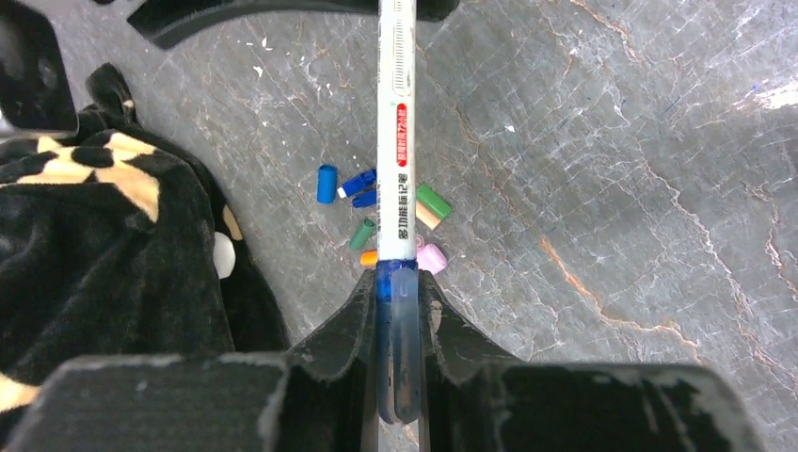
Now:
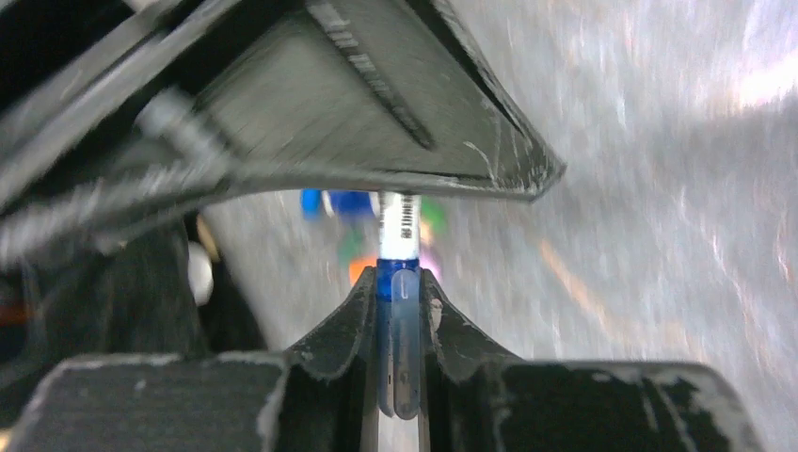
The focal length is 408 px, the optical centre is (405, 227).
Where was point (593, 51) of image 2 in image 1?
[585, 41]
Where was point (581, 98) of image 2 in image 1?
[572, 87]
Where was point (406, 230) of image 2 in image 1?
moved
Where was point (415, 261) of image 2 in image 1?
moved
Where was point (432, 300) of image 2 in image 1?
on the gripper
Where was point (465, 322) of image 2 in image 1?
on the gripper
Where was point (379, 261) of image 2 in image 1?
moved
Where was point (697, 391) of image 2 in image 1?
on the gripper
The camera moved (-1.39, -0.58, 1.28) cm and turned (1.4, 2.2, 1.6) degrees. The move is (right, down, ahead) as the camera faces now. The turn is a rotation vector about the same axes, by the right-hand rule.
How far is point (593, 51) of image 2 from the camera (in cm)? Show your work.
In image 1: (585, 41)
Lens distortion: small
With the camera's turn undone = (585, 41) rotated by (-1.4, -2.2, -1.6) degrees = (560, 51)
Shift in x = 560 − 593 = -33 px
Pixels from centre = 560 − 405 = 155 px
Depth = (focal length × move right − pixels from centre × move ahead) ÷ shift = (408 × (-1.39) − 155 × 1.28) ÷ (-33) = (-567.12 − 198.4) ÷ (-33) = -765.52 ÷ (-33) = 23.2 cm
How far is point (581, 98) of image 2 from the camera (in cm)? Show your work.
In image 1: (572, 87)
Lens distortion: small
With the camera's turn undone = (572, 87) rotated by (-1.4, -2.2, -1.6) degrees = (549, 96)
Shift in x = 549 − 581 = -32 px
Pixels from centre = 549 − 405 = 144 px
Depth = (focal length × move right − pixels from centre × move ahead) ÷ shift = (408 × (-1.39) − 144 × 1.28) ÷ (-32) = (-567.12 − 184.32) ÷ (-32) = -751.44 ÷ (-32) = 23.5 cm
